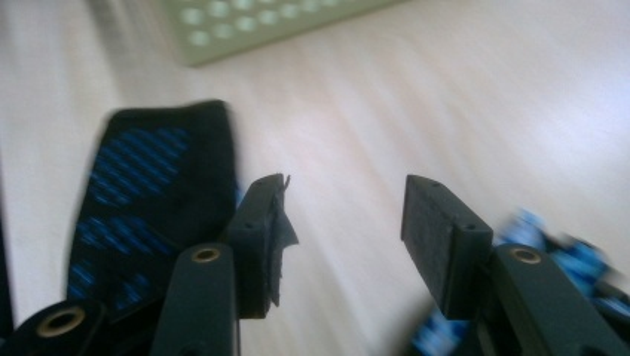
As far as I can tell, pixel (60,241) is 16cm from the camera.
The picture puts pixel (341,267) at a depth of 16cm.
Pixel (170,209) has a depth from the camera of 16cm.
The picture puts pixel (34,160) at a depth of 18cm.
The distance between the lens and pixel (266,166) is 18cm.
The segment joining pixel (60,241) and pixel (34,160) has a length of 5cm.
